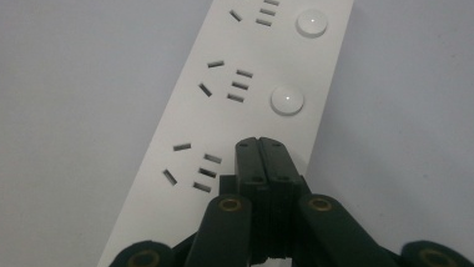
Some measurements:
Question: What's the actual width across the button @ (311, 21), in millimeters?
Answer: 14 millimeters

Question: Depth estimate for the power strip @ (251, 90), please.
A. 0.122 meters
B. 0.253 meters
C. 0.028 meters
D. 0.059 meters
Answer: A

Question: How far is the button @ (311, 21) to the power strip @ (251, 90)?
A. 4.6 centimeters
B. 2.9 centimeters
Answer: A

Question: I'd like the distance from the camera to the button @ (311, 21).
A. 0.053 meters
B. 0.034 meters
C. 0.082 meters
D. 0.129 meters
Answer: D

